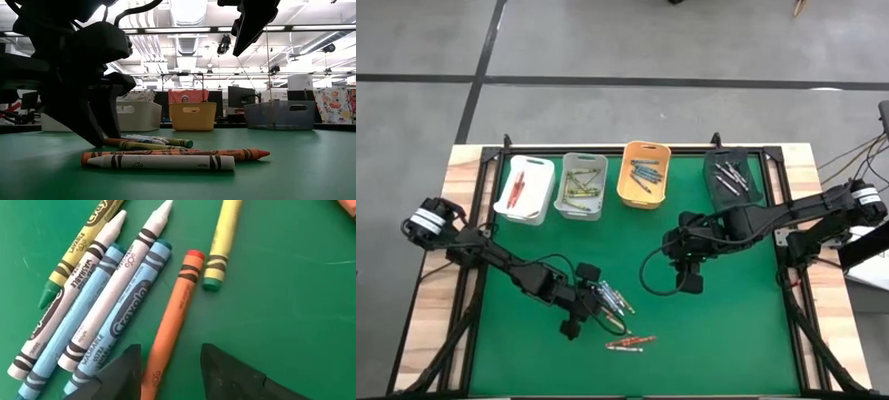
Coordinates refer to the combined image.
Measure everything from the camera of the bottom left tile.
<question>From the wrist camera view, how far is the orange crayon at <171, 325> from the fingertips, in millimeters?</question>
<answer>13 millimeters.</answer>
